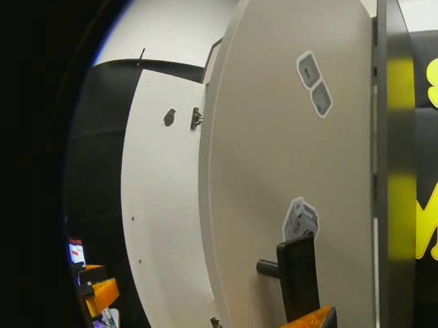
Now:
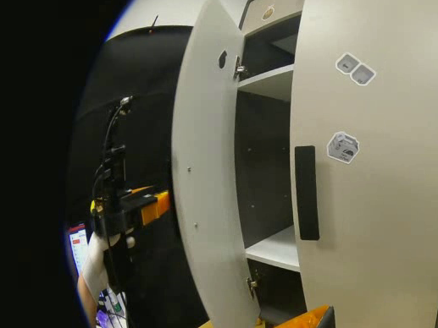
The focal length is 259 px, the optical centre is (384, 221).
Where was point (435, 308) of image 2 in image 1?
out of view
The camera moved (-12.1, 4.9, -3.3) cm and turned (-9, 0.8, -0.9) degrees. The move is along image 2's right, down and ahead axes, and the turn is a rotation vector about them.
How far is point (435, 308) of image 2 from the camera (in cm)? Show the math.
Same point in image 1: out of view, so can't triangulate
Depth ≈ 45.3 cm
